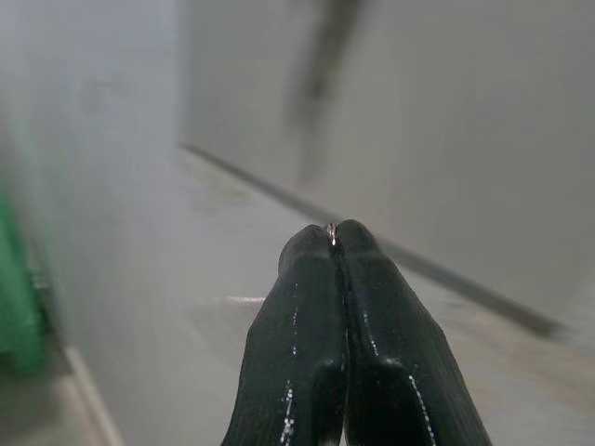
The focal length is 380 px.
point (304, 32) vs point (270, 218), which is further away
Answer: point (270, 218)
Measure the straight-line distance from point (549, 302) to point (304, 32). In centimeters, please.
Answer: 16.8cm
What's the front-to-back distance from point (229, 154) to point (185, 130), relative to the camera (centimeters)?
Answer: 4.3cm
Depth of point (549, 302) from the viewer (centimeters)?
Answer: 14.1cm
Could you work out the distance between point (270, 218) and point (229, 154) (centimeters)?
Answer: 6.0cm
